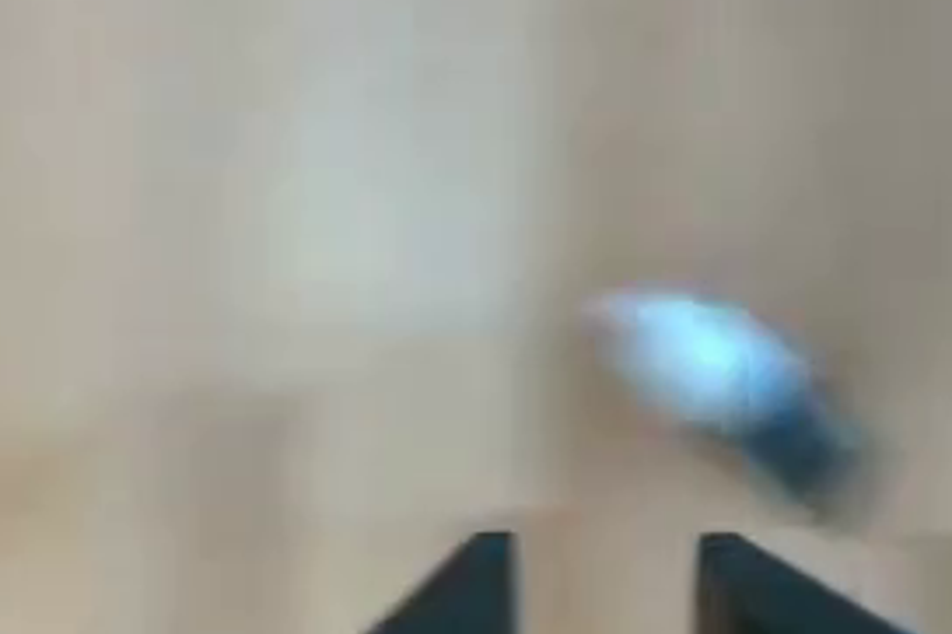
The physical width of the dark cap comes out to 23 millimetres.
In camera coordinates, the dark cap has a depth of 206 millimetres.
